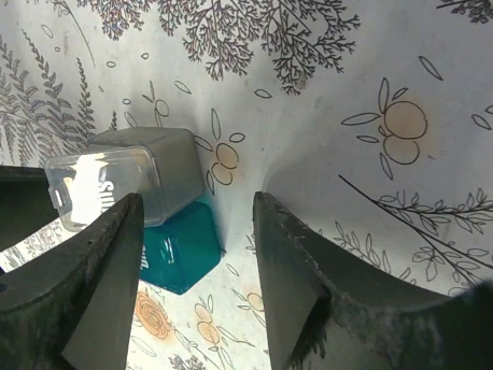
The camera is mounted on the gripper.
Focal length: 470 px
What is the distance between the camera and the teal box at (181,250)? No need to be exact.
6 inches

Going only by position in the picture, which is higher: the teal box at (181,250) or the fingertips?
the fingertips

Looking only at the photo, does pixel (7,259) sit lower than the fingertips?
yes

